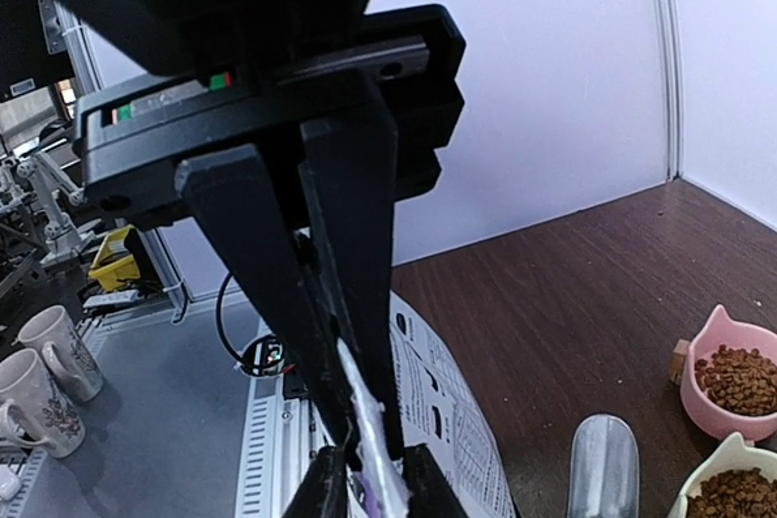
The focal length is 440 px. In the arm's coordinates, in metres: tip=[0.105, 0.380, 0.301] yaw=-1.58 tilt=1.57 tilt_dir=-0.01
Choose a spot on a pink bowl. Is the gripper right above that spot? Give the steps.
Pink bowl: at (720, 330)
Spot straight below the gripper: (373, 463)
Error right in the picture ~ 0.312 m
Error up in the picture ~ 0.211 m
Picture right, in the arm's axes = (cos(yaw), sin(yaw)) = (cos(-1.58), sin(-1.58)) = (-0.009, -1.000)
Picture up, in the arm's axes = (-sin(yaw), cos(yaw)) = (1.000, -0.009)
Move = error right * picture right + error up * picture up = 0.312 * (-0.009, -1.000) + 0.211 * (1.000, -0.009) = (0.208, -0.314) m
Goal = tip + move = (0.105, 0.380) + (0.208, -0.314) = (0.313, 0.066) m
Length of the move = sqrt(0.208**2 + (-0.314)**2) = 0.377 m
Lined up (within 0.02 m)? 0.377 >= 0.02, so no
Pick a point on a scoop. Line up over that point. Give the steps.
Scoop: at (601, 516)
Spot straight below the gripper: (373, 463)
Error right in the picture ~ 0.123 m
Error up in the picture ~ 0.086 m, after correcting for the viewing angle (in raw pixels, the point is below the landing spot)
Picture right, in the arm's axes = (cos(yaw), sin(yaw)) = (cos(-1.58), sin(-1.58)) = (-0.009, -1.000)
Picture up, in the arm's axes = (-sin(yaw), cos(yaw)) = (1.000, -0.009)
Move = error right * picture right + error up * picture up = 0.123 * (-0.009, -1.000) + 0.086 * (1.000, -0.009) = (0.085, -0.124) m
Goal = tip + move = (0.105, 0.380) + (0.085, -0.124) = (0.190, 0.256) m
Length of the move = sqrt(0.085**2 + (-0.124)**2) = 0.150 m
Already lined up (within 0.02 m)? 0.150 >= 0.02, so no
